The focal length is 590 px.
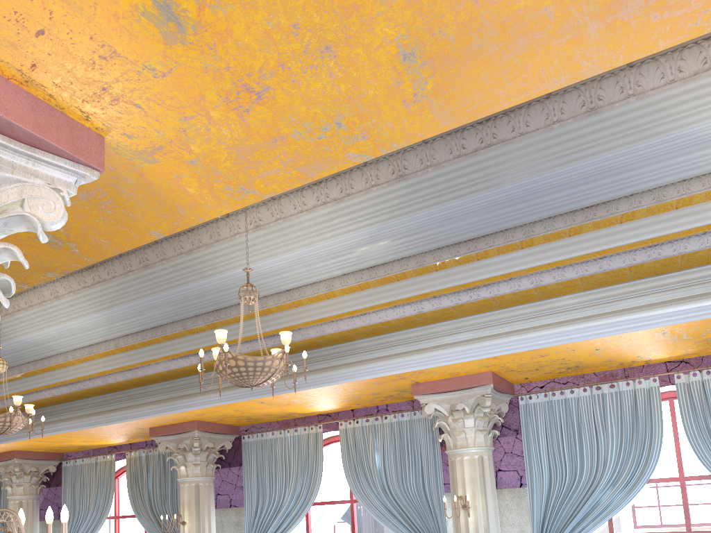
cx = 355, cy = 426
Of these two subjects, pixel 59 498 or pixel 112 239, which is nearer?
pixel 112 239

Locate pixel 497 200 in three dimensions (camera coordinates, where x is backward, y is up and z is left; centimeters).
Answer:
(-549, 208, -131)

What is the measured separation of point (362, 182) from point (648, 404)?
4.32m

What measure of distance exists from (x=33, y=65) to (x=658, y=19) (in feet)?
6.86

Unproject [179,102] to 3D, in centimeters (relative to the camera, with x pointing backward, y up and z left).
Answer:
(-222, 121, 66)

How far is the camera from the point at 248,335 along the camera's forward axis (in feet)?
24.1

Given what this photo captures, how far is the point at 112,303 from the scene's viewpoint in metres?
7.65

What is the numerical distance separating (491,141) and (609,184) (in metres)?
1.10

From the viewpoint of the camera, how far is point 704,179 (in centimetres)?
490

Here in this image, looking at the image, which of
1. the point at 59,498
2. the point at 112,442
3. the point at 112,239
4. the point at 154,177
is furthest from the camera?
the point at 59,498

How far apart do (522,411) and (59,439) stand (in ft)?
26.2

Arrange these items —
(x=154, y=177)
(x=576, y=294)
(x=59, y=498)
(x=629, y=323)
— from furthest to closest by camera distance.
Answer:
1. (x=59, y=498)
2. (x=576, y=294)
3. (x=629, y=323)
4. (x=154, y=177)

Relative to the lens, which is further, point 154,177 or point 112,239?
point 112,239

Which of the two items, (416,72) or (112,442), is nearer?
(416,72)

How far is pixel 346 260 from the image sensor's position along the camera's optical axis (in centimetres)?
642

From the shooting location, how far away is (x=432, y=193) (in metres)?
5.52

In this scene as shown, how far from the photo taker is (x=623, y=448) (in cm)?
722

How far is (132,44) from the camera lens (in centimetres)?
194

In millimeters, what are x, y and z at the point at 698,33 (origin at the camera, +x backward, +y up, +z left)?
(-2039, 1347, -1175)

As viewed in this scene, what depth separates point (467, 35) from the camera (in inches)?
78.1

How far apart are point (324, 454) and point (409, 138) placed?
776 centimetres

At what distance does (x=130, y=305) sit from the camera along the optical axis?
24.9ft

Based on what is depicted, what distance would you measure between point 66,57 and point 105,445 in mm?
10753
